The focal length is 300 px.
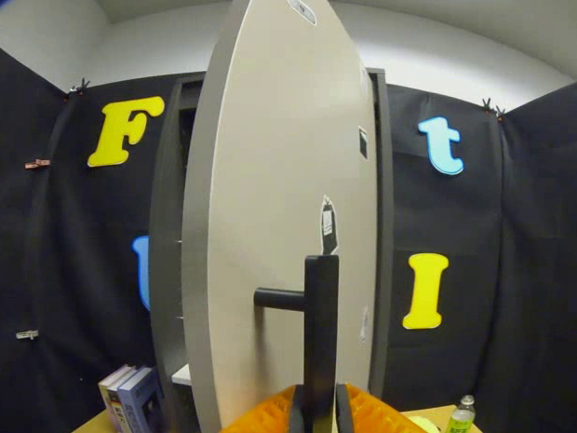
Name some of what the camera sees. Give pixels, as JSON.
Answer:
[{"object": "small bottle", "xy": [460, 423]}]

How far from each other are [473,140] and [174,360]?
131.9cm

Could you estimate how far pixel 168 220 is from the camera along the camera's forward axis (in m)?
0.481

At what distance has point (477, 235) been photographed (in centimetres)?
97.7

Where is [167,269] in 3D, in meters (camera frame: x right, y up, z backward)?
(-0.207, -0.096, -0.469)

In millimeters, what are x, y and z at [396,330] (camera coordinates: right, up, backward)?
(378, -456, -937)

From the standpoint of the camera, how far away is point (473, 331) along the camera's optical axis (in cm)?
91.5

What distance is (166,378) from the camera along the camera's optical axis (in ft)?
1.370

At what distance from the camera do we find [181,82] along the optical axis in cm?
48.2

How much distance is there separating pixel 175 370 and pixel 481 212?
115.9 cm

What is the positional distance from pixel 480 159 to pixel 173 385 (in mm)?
1316

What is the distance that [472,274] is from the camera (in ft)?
3.127

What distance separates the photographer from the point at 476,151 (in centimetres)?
103.3

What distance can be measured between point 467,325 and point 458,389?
0.338 metres

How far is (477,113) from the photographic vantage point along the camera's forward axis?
1.066 meters
